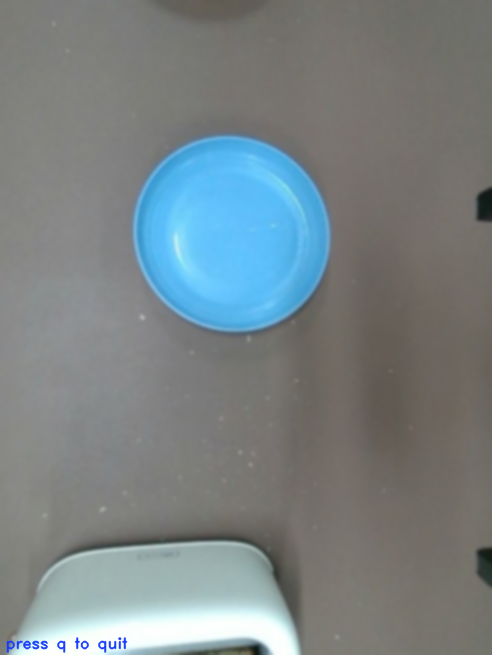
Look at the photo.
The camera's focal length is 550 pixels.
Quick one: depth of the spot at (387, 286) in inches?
It's roughly 23.9 in from the lens.
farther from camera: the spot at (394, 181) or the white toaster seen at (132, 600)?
Looks like the spot at (394, 181).
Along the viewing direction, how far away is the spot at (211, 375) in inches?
I'd estimate 22.6 in.
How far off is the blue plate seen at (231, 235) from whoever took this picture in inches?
About 22.8 in from the camera.
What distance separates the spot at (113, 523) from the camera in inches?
That's 21.8 in.
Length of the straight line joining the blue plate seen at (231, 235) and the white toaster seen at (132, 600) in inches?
Somewhere around 13.9 in.
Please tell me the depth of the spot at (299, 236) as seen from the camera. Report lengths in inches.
That's 23.1 in.
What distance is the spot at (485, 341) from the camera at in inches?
24.4 in.
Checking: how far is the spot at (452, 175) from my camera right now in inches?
Somewhere near 24.5 in.
